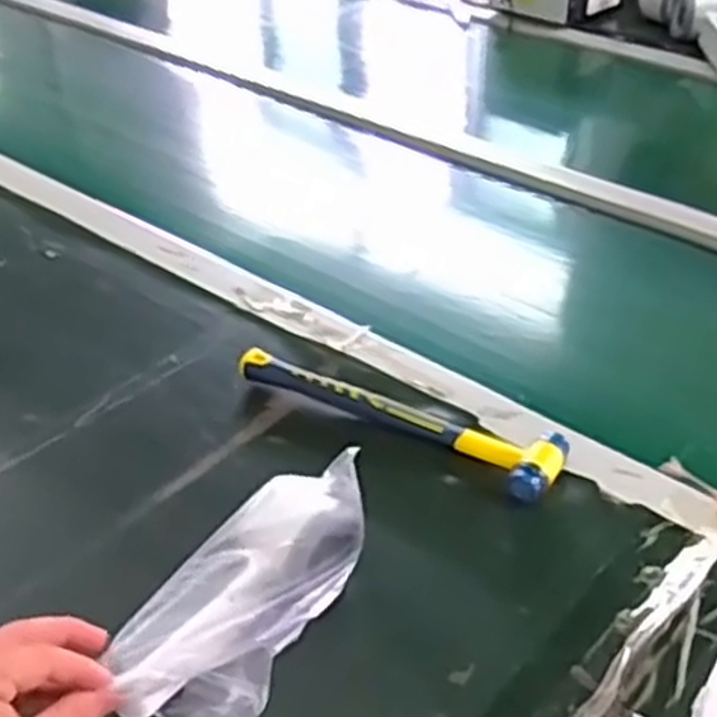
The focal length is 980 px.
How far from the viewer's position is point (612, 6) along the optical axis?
1373 millimetres

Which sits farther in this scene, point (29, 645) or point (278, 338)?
point (278, 338)

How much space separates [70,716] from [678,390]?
1.653 ft

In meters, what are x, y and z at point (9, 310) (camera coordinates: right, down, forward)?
(-0.291, -0.038, 0.824)

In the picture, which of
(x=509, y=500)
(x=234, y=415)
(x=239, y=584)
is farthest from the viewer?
(x=234, y=415)

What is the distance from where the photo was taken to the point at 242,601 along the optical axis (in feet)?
1.717

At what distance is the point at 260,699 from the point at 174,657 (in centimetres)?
5.1

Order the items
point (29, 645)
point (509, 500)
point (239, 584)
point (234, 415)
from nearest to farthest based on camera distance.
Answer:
1. point (29, 645)
2. point (239, 584)
3. point (509, 500)
4. point (234, 415)

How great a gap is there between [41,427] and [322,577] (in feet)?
0.874

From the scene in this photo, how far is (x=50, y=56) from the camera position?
2.242 meters

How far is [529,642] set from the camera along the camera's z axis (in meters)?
0.542

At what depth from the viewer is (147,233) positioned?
94.1cm

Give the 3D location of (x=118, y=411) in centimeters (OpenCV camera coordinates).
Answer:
(-17.8, 4.1, 72.4)

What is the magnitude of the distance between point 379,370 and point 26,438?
263 millimetres

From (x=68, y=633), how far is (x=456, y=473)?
273 millimetres

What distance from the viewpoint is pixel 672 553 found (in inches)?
23.15

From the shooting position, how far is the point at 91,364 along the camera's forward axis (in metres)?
0.759

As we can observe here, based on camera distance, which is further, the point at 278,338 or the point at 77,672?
the point at 278,338

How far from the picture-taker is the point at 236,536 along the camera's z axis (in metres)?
0.541

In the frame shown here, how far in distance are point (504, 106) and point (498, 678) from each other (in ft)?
3.416

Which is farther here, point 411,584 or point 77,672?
point 411,584

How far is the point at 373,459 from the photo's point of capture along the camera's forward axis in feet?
2.130

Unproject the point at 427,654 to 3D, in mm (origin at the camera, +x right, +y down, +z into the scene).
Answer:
(39, 167, 539)
